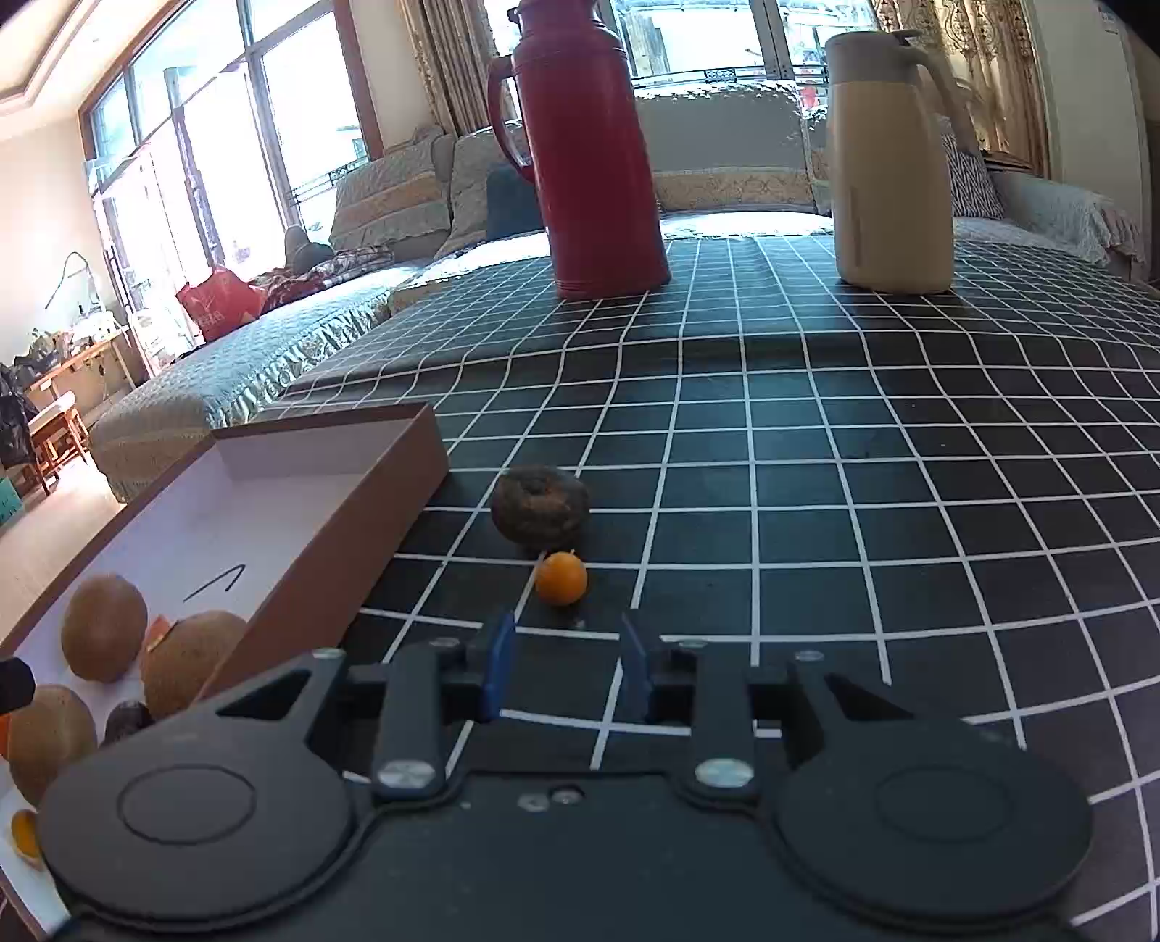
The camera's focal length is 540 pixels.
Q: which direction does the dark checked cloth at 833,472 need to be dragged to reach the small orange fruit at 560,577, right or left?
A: left
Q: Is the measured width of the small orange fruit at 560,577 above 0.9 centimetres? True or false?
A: True
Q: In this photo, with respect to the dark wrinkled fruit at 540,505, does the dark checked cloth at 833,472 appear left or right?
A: right
